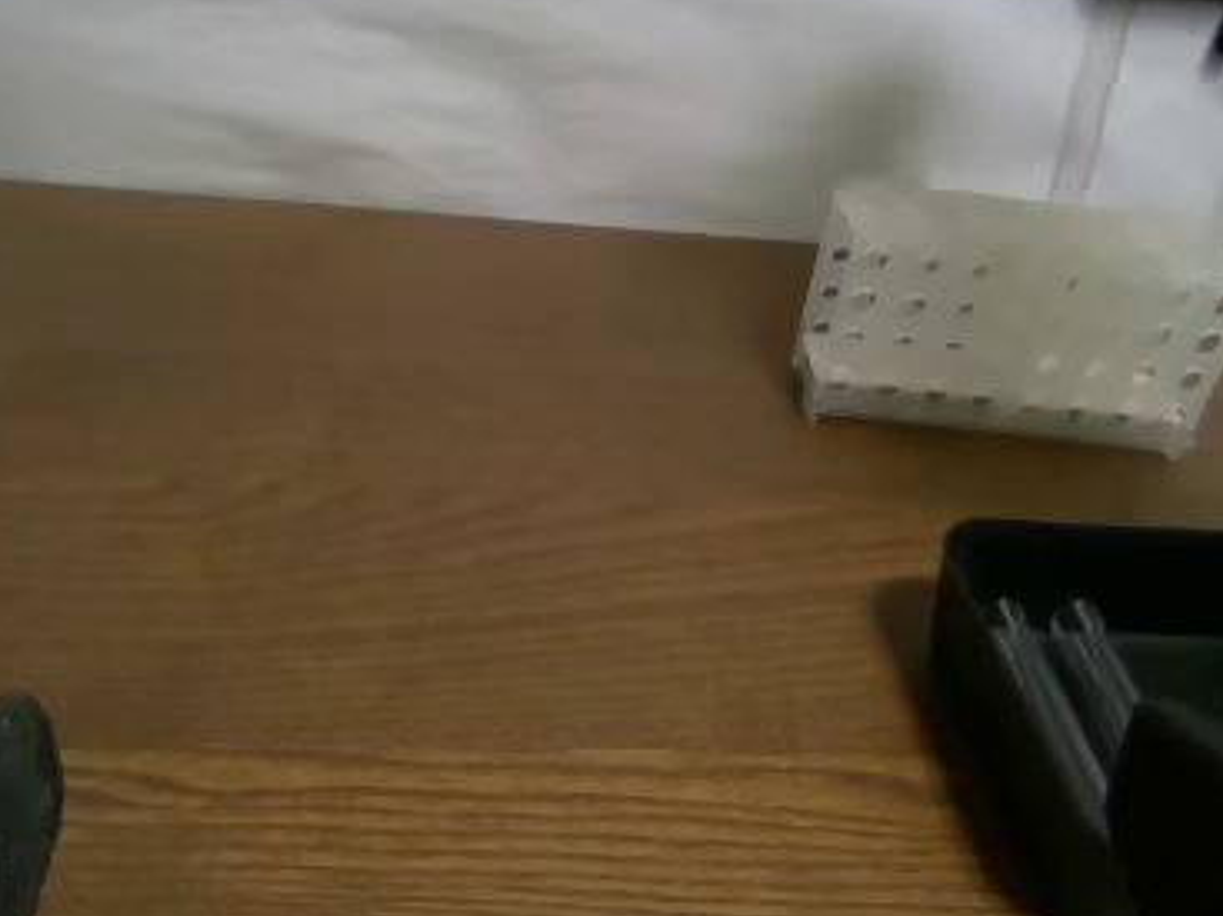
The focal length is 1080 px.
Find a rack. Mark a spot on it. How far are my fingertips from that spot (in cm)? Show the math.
Where the fingertips would meet: pixel (581, 764), depth ≈ 9.7 cm
Rack: pixel (1038, 338), depth ≈ 48.3 cm
Ahead = object depth - fingertip depth = 48.3 - 9.7 = 38.6 cm
Right of the fingertips ≈ 20.5 cm
Down from the fingertips ≈ -4.9 cm
Straight-line distance = √(ahead² + right² + down²) = √(38.6² + 20.5² + (-4.9)²) = 44.0 cm
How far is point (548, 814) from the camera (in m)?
0.290
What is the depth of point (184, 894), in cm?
25.9
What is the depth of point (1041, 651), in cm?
35.7
